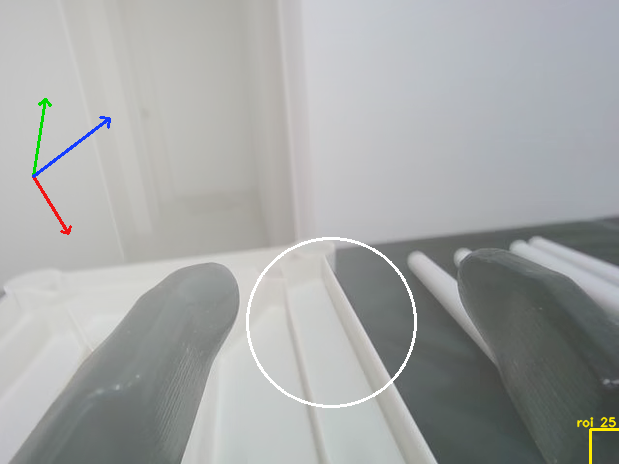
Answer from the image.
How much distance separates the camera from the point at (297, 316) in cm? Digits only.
36
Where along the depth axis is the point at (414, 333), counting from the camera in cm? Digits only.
35
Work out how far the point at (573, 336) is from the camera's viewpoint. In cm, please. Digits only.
6
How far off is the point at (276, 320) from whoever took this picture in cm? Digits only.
37
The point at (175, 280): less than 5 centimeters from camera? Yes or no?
no
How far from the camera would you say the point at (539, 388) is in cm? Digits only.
7
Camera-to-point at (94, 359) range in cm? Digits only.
6
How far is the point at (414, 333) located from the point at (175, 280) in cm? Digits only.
31
